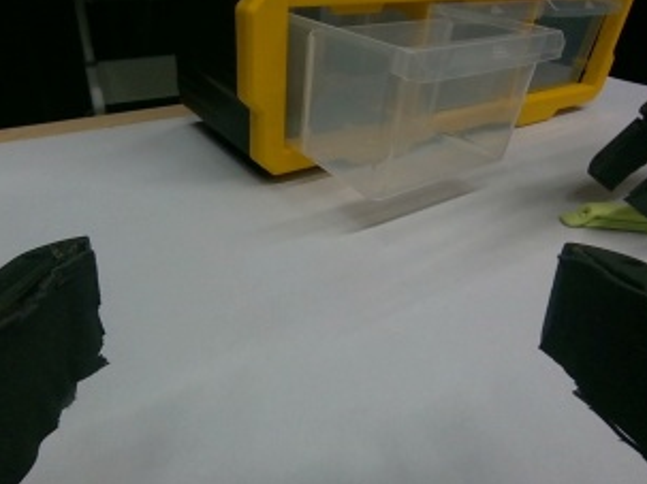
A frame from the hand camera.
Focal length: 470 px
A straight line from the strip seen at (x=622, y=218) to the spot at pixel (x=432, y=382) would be 18 centimetres long.
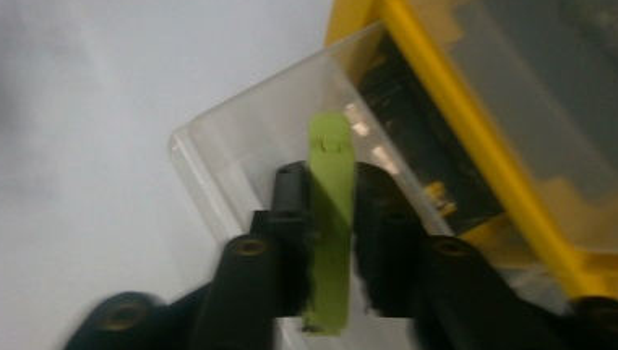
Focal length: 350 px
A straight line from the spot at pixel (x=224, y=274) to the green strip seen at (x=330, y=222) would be 3 centimetres long.
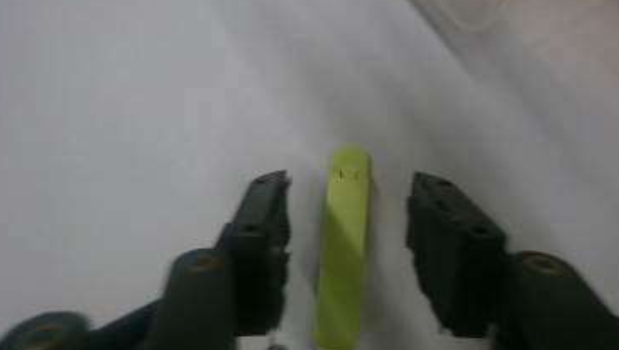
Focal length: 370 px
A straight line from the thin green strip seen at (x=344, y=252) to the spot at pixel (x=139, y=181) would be 8 centimetres long.
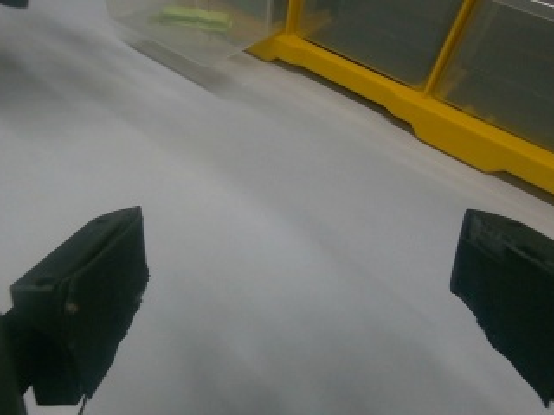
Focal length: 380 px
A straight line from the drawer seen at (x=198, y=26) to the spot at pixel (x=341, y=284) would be 18 centimetres long.
